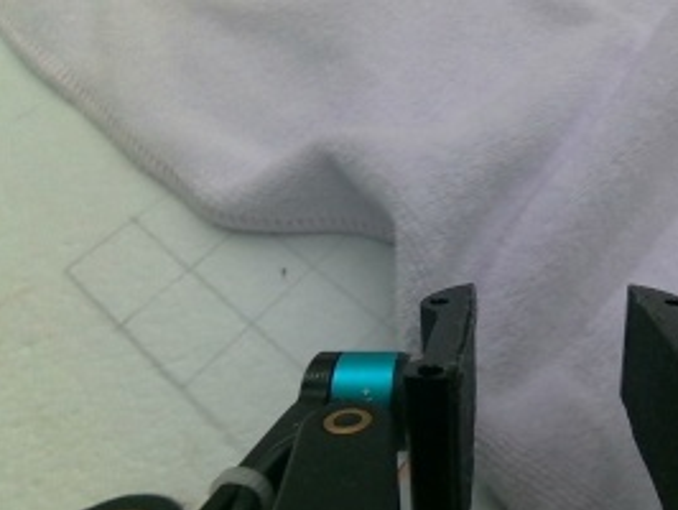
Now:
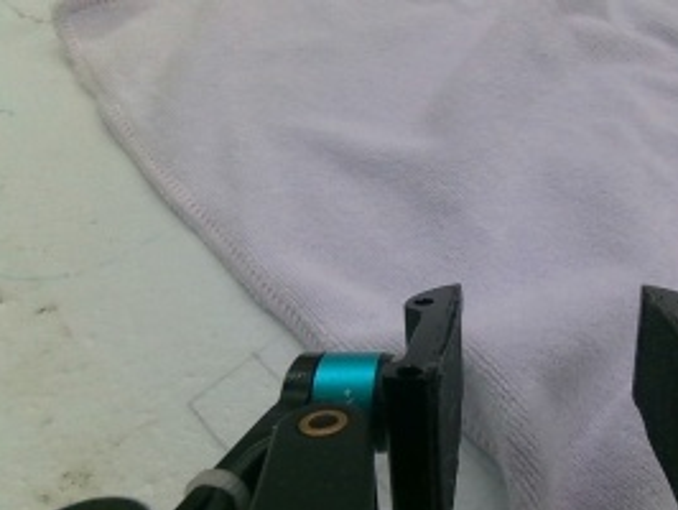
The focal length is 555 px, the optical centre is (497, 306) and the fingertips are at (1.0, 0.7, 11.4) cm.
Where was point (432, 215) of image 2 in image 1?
[317, 63]
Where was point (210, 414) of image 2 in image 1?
[87, 278]
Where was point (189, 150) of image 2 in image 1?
[58, 19]
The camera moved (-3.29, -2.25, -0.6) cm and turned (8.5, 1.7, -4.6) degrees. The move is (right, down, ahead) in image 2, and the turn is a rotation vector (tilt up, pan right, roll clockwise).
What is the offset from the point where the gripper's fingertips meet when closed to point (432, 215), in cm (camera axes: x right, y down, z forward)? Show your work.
Match in image 1: (317, 63)
Lens distortion: small
Without the rotation = (317, 63) rotated by (-8.5, -1.7, 4.6) degrees = (325, 141)
Parallax in x = 325 - 432 = -107 px
Pixels from centre = 325 - 497 = -172 px
Depth = (focal length · move right - pixels from centre · move ahead) / parallax = (555 · (-3.29) - (-172) · (-0.6)) / (-107) = (-1825.95 - 103.2) / (-107) = -1929.15 / (-107) = 18.0 cm
Right of the camera = (x - centre x) · depth / focal length = (432 - 497) · 18.0 / 555 = -2.1 cm
Down from the camera = (y - centre y) · depth / focal length = (215 - 306) · 18.0 / 555 = -3.0 cm
From the fingertips = (right, down, depth) - fingertips = (-2.1, -3.0, 18.0) - (1.0, 0.7, 11.4) = (-3.1, -3.7, 6.6) cm
If I closed now, would that point be between the fingertips? no
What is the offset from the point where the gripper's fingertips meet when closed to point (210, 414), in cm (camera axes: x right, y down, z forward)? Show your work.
Match in image 1: (87, 278)
Lens distortion: small
Without the rotation = (87, 278) rotated by (-8.5, -1.7, 4.6) degrees = (62, 326)
Parallax in x = 62 - 210 = -148 px
Pixels from centre = 62 - 497 = -435 px
Depth = (focal length · move right - pixels from centre · move ahead) / parallax = (555 · (-3.29) - (-435) · (-0.6)) / (-148) = (-1825.95 - 261) / (-148) = -2086.95 / (-148) = 14.1 cm
Right of the camera = (x - centre x) · depth / focal length = (210 - 497) · 14.1 / 555 = -7.3 cm
Down from the camera = (y - centre y) · depth / focal length = (414 - 306) · 14.1 / 555 = 2.7 cm
From the fingertips = (right, down, depth) - fingertips = (-7.3, 2.7, 14.1) - (1.0, 0.7, 11.4) = (-8.3, 2.0, 2.7) cm
If I closed now, would that point be between the fingertips? no
